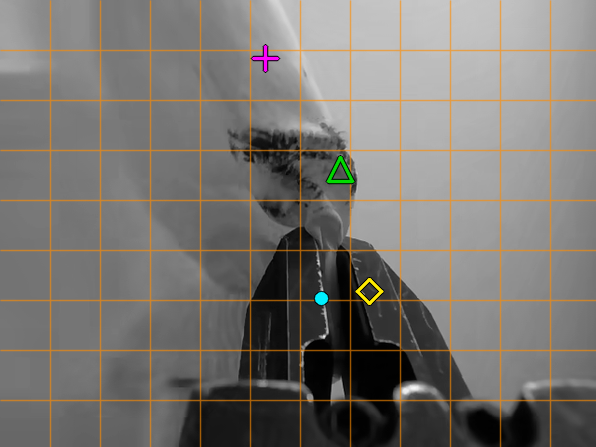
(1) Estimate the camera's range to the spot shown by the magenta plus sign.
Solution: 7.8 centimeters
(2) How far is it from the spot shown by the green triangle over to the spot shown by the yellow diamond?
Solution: 2.6 centimeters
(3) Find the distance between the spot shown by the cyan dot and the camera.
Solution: 6.6 centimeters
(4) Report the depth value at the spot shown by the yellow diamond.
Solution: 6.8 centimeters
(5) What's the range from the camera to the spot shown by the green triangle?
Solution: 7.6 centimeters
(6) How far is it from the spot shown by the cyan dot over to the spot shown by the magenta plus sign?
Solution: 5.1 centimeters
